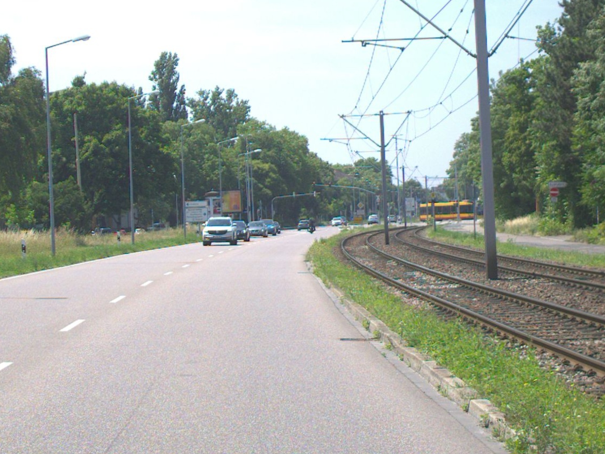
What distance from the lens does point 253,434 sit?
540 inches

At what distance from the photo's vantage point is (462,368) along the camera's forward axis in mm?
18260

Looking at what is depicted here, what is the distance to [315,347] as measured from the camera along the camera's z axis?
24281 mm

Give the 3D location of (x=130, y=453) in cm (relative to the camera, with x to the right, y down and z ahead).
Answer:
(-118, 154, 1258)

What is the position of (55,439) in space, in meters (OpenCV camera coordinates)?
(-1.79, 1.54, 13.33)

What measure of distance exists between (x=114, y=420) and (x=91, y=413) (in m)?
0.56

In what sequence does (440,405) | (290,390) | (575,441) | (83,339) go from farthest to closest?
(83,339)
(290,390)
(440,405)
(575,441)

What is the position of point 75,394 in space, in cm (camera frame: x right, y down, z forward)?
(-210, 154, 1696)

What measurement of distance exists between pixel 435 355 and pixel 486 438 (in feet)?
23.5

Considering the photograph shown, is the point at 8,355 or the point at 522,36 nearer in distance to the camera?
the point at 8,355

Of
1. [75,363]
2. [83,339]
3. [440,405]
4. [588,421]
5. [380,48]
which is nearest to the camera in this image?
[588,421]

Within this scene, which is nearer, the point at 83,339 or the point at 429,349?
the point at 429,349

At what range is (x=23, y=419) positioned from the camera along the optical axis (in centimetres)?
1454

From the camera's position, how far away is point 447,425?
48.3 feet

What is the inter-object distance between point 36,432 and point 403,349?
10.1 meters

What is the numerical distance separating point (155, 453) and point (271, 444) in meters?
1.02

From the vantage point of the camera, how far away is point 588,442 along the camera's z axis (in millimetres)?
11428

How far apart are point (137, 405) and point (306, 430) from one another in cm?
225

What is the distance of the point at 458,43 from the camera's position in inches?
1776

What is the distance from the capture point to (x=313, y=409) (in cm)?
1590

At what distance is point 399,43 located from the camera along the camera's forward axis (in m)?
45.1

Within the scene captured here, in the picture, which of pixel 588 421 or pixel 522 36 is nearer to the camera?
pixel 588 421

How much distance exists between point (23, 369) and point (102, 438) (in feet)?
22.0
